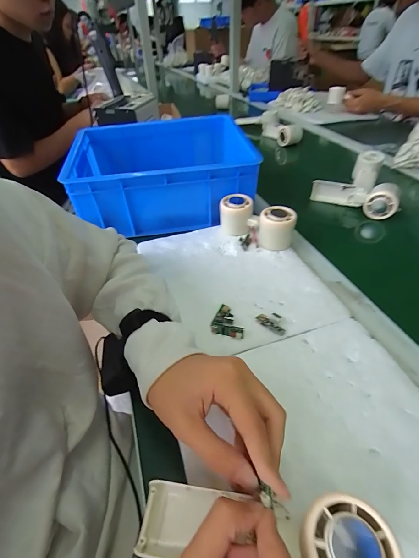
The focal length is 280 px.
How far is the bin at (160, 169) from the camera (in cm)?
59.1
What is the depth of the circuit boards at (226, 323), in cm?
36.1
